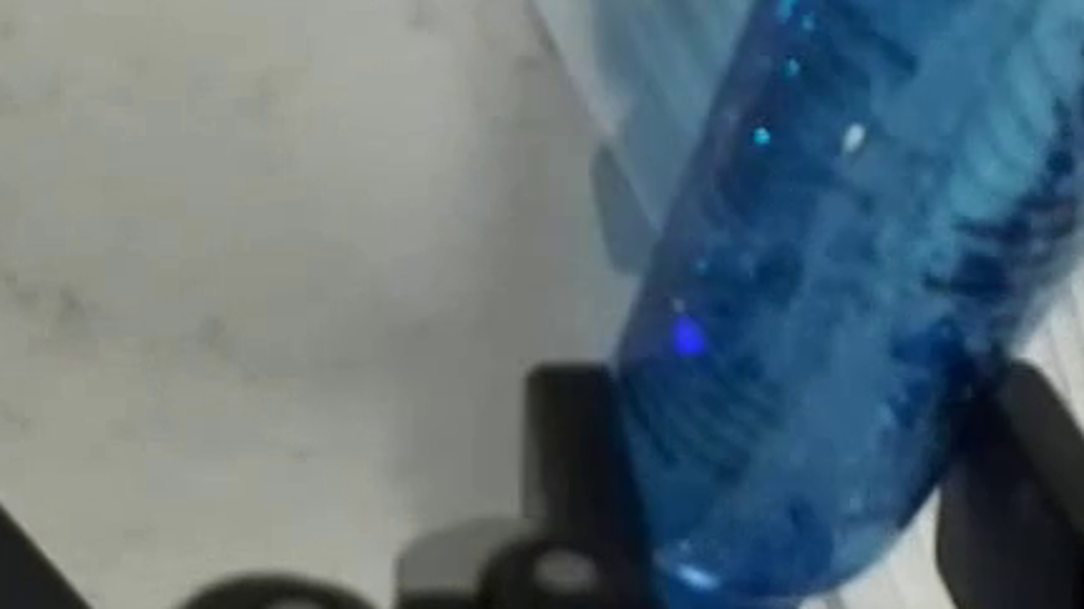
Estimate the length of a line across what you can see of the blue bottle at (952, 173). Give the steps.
Real size ≈ 3.0 cm
Opposite edges: (743, 38), (1074, 253)
Size in the image = √((1074 − 743)² + (253 − 38)²) = 395 px
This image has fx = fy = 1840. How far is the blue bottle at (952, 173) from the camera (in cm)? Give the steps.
Depth = focal length × real size / size in the image = 1840 × 3.0 / 395 = 14.0 cm
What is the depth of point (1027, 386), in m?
0.157
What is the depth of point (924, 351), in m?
0.146
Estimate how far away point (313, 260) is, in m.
0.182
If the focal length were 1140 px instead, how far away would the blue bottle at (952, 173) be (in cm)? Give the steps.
Depth = focal length × real size / size in the image = 1140 × 3.0 / 395 = 8.7 cm
